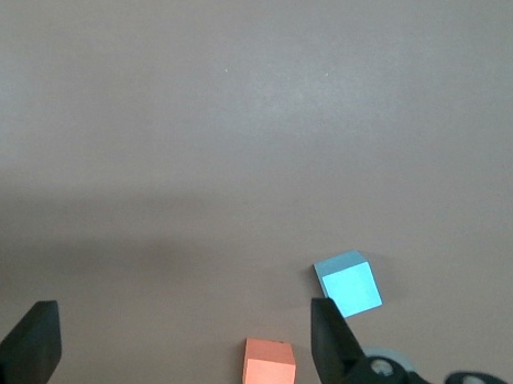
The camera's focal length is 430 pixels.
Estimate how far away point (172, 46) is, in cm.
58.8
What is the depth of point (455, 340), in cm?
58.6
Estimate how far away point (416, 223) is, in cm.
58.3
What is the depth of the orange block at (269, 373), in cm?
54.8
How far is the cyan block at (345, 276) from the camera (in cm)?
54.5
